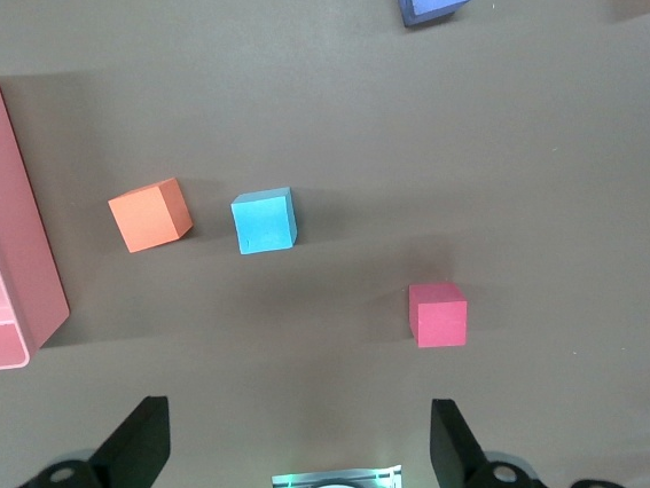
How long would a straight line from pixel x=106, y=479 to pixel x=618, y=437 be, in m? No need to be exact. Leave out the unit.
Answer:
0.77
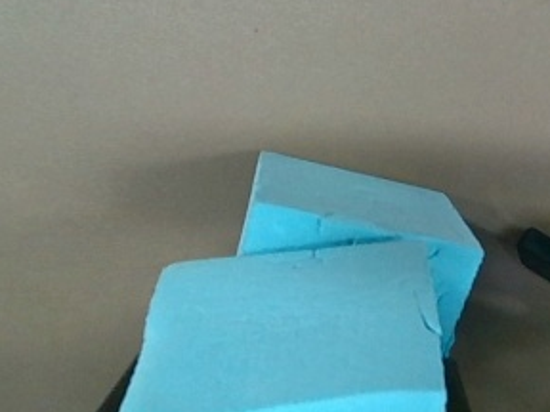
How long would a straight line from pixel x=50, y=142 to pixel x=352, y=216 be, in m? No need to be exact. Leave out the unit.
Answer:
0.11
